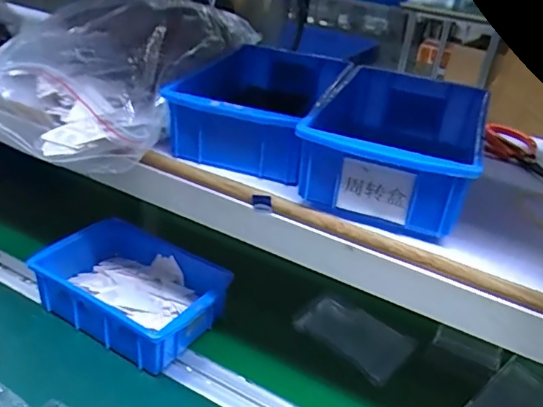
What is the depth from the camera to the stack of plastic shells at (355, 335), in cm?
61.6
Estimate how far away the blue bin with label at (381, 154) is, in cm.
45.3
